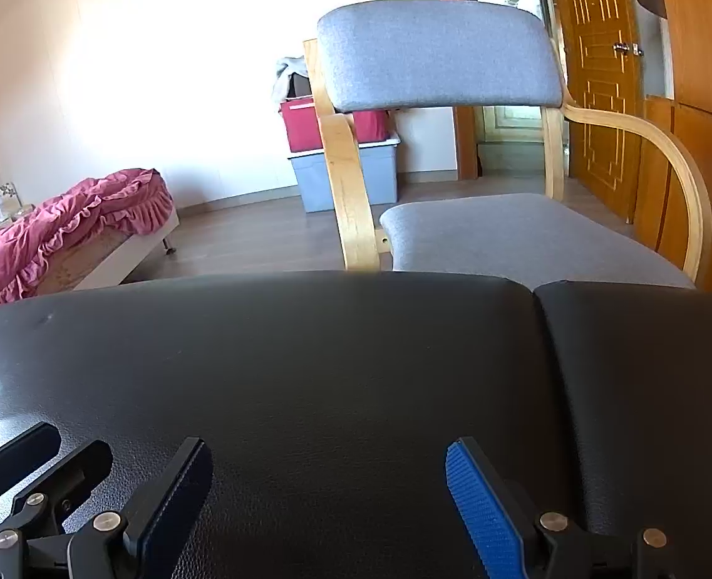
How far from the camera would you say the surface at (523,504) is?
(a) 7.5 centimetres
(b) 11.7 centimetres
a
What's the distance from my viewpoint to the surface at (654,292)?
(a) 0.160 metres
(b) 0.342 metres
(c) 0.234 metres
c
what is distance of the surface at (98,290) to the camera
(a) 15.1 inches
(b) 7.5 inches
a
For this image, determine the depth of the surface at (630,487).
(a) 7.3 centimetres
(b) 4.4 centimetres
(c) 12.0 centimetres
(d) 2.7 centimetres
c
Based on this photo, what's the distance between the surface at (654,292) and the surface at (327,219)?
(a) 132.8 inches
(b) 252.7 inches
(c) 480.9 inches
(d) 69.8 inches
d
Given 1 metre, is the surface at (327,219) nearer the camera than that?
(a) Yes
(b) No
b
